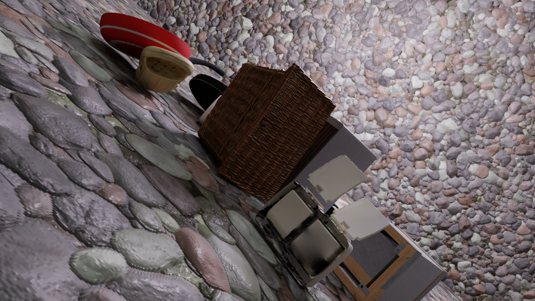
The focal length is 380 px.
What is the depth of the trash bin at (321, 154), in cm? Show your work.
Edge pixels: (331, 115), (282, 187)
Real size across the view ≈ 20.0 cm
Apparent size = sqrt((331 - 282)^2 + (187 - 115)^2) = 87 px
Distance = focal length * real size / apparent size = 380 * 20.0 / 87 = 87.4 cm
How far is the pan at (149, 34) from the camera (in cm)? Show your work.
Edge pixels: (99, 24), (224, 72)
Real size across the view ≈ 33.1 cm
Apparent size = sqrt((224 - 99)^2 + (72 - 24)^2) = 134 px
Distance = focal length * real size / apparent size = 380 * 33.1 / 134 = 93.9 cm
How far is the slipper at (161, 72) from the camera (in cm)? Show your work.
Edge pixels: (140, 54), (193, 72)
Real size across the view ≈ 12.5 cm
Apparent size = sqrt((193 - 140)^2 + (72 - 54)^2) = 56 px
Distance = focal length * real size / apparent size = 380 * 12.5 / 56 = 84.8 cm
